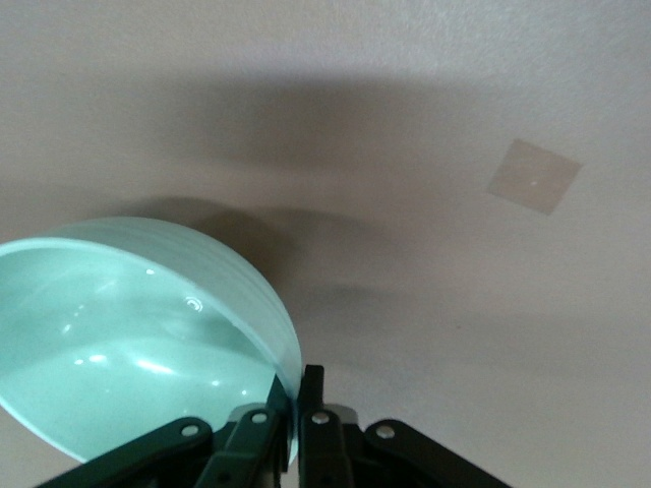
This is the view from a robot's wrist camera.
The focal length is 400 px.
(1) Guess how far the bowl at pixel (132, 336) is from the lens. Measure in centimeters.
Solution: 18.7 centimetres
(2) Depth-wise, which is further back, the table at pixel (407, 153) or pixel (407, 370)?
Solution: pixel (407, 370)
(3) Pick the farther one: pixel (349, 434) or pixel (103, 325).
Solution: pixel (103, 325)
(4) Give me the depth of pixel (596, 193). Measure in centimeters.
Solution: 15.8 centimetres
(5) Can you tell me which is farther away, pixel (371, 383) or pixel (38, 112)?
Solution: pixel (371, 383)
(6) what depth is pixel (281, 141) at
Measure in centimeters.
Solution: 16.5 centimetres
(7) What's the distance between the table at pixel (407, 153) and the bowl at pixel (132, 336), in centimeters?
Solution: 15.2 centimetres
